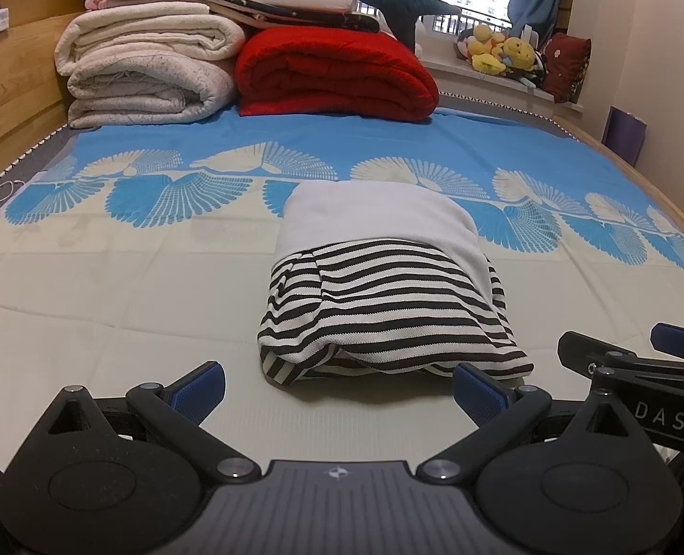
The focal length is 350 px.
Is the camera closer to the red blanket near (336, 79) than to the bed near (114, 296)? Reply YES or NO. -> NO
Let me know the depth of the folded striped garment near (387, 305). Reply in plain English. -> 290 millimetres from the camera.
Find the depth of the spot at (130, 208). Reply in plain English. -> 501 millimetres from the camera.
What's the distance to the spot at (251, 103) from the camera position? Reply in plain English. -> Maybe 879 millimetres.
The spot at (361, 450) and the spot at (230, 207): which is further from the camera? Reply in plain English. -> It would be the spot at (230, 207).
